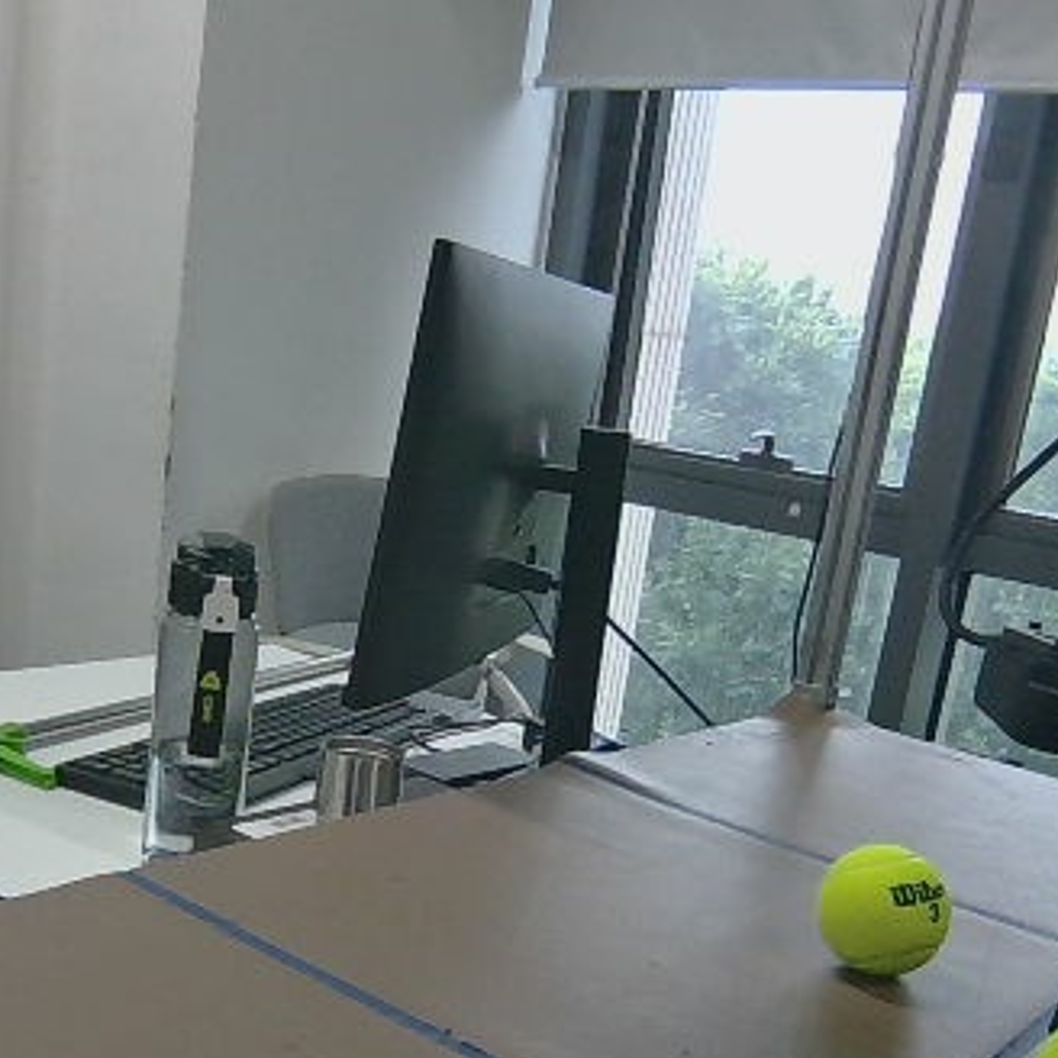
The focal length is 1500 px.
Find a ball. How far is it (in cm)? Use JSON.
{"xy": [882, 891], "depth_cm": 75.7}
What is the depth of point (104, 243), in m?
2.341
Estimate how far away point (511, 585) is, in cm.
126.4
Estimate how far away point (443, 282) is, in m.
0.965
